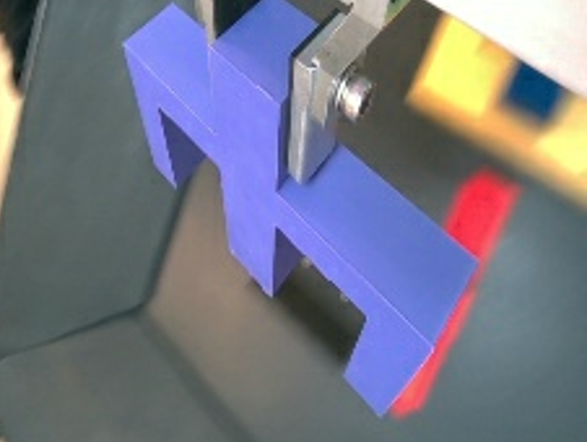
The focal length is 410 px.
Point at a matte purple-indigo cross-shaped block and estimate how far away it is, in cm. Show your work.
Position in the image: (224, 102)
Endpoints: (164, 12), (439, 331)
Size in the image = sqrt((439 - 164)**2 + (331 - 12)**2) = 421 px
Physical size ~ 15.2 cm
Distance from the camera = focal length * physical size / size in the image = 410 * 15.2 / 421 = 14.8 cm
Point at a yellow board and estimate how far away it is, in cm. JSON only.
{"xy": [463, 76], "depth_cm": 33.0}
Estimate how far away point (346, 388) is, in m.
0.43
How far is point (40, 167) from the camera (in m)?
0.51
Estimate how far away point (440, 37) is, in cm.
33.9
